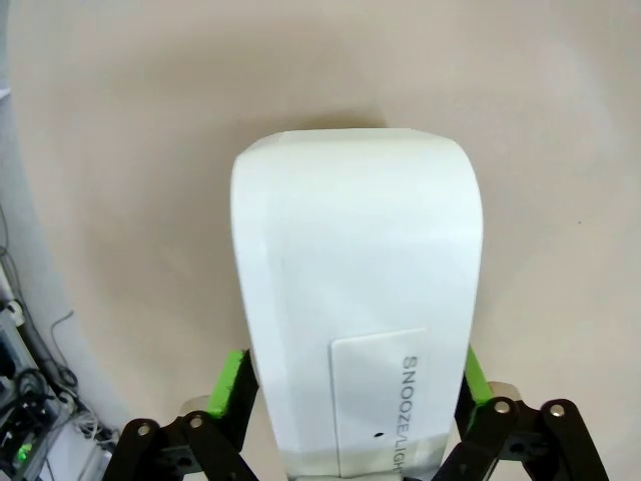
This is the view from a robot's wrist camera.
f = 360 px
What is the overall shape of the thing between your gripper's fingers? A rounded, slightly tapered block
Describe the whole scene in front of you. A white plastic device with rounded corners sits between your black and green gripper fingers, in front of a plain beige surface. At the left edge, there are tangled cables and some electronic equipment with a green light.
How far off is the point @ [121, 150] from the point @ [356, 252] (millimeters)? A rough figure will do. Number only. 105
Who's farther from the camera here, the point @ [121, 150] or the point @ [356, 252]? point @ [121, 150]
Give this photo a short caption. White snooze/light device in a gripper
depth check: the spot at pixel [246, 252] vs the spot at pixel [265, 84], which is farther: spot at pixel [265, 84]
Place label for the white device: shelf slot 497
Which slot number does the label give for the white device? Slot 497
